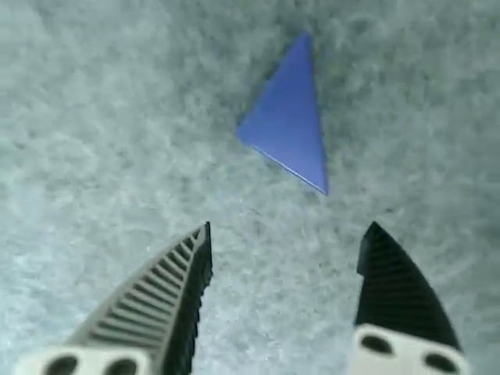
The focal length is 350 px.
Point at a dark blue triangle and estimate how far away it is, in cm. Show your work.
Pixel: (289, 117)
Opposite edges: (240, 123), (318, 113)
Size in the image = sqrt((318 - 240)^2 + (123 - 113)^2) = 79 px
Physical size ≈ 3.5 cm
Depth = focal length * physical size / size in the image = 350 * 3.5 / 79 = 15.5 cm
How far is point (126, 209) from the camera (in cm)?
17.7
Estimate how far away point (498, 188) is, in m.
0.171
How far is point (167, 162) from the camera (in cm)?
17.0
